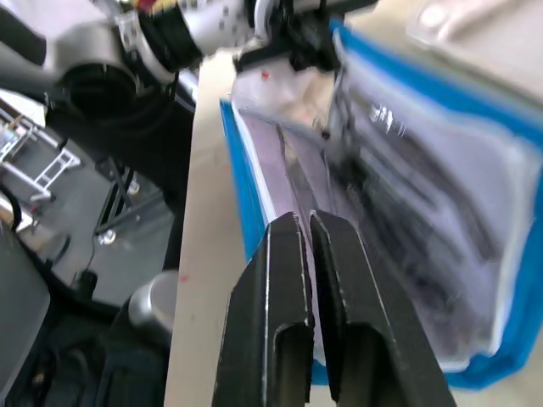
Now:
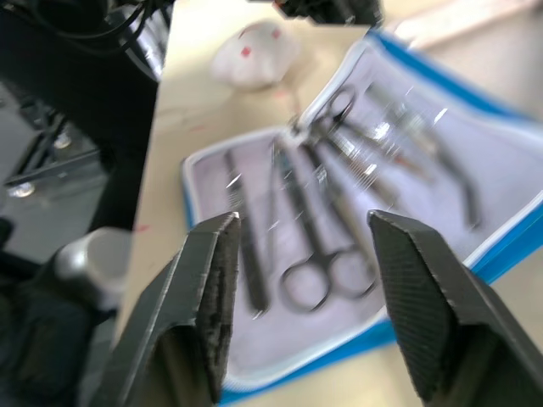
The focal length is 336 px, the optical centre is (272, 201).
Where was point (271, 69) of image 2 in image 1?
[290, 89]
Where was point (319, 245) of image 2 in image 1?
hidden
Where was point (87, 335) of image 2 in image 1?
[162, 378]
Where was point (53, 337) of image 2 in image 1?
[130, 384]
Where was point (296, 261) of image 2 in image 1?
hidden
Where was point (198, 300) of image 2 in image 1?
on the gripper
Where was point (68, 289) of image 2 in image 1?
[141, 334]
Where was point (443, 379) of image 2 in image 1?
on the gripper
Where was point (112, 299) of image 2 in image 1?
hidden
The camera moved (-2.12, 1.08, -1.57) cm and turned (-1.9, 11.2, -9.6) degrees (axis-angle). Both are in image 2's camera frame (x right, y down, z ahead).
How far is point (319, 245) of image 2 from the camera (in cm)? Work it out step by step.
In image 1: hidden, so can't triangulate
Estimated depth ≈ 18.4 cm
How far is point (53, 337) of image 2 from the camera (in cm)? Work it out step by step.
In image 1: (130, 384)
Lens distortion: small
Without the rotation = (130, 384) rotated by (1.9, -11.2, 9.6) degrees = (16, 356)
Shift in x = 16 - 53 = -37 px
Pixels from centre = 16 - 272 = -256 px
Depth = (focal length · move right - pixels from centre · move ahead) / shift = (336 · (-2.12) - (-256) · (-1.57)) / (-37) = (-712.32 - 401.92) / (-37) = -1114.24 / (-37) = 30.1 cm
